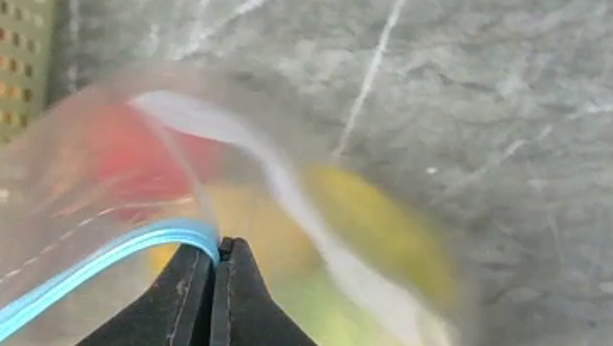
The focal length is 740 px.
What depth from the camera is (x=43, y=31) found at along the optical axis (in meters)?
0.425

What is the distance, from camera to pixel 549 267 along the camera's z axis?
14.72 inches

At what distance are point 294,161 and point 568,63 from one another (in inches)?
5.74

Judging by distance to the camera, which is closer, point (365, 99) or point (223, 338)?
point (223, 338)

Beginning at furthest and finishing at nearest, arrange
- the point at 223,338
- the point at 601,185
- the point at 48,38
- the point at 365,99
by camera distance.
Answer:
1. the point at 48,38
2. the point at 365,99
3. the point at 601,185
4. the point at 223,338

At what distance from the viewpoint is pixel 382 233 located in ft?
1.242

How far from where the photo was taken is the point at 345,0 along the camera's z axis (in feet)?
1.313

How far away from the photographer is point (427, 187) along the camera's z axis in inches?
15.27

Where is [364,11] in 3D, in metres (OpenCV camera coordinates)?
(0.030, -0.087, 0.398)

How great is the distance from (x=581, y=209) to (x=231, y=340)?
0.316 m

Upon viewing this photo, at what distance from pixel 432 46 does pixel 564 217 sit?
10.8 centimetres

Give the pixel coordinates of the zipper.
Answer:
(56, 295)

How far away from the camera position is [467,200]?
383 mm

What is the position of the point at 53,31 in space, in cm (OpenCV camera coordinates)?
(-15.6, -8.7, 43.9)

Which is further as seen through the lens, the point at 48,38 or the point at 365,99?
the point at 48,38

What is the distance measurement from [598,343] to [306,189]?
0.160 m

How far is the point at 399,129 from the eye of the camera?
39.2cm

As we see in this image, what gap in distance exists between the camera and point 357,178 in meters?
0.394
